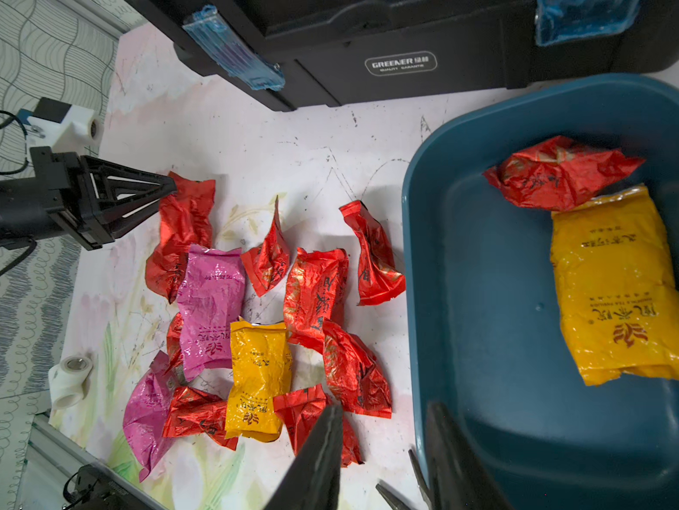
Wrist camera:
Relative to the end effector, the red sachet @ (558, 173) falls on the right.
Relative to the end effector, the shallow teal-blue plastic storage box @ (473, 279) falls on the right.
Relative to the end effector, the yellow-orange sachet @ (616, 288) falls on the right.
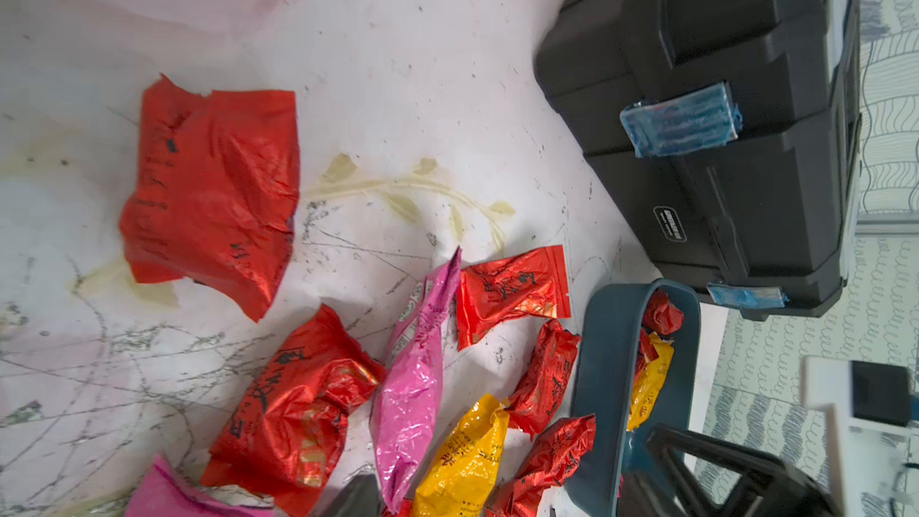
Relative to the end effector, the red sachet falls on the left.
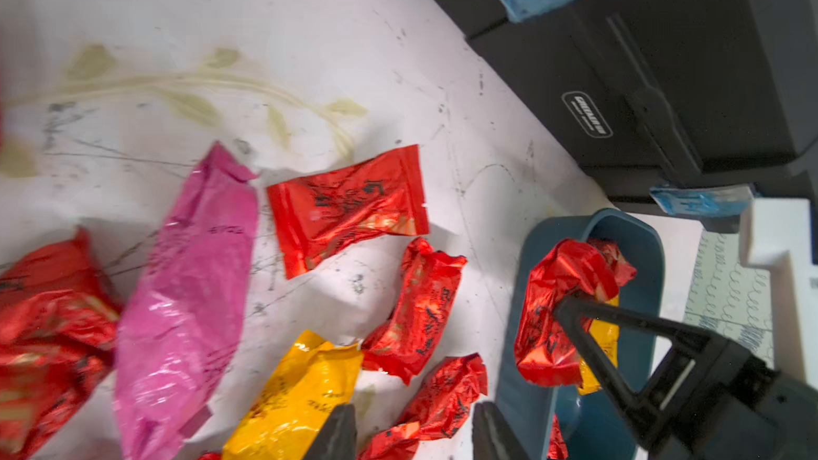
Relative to the end effector, the blurred brand badge falls on the right.
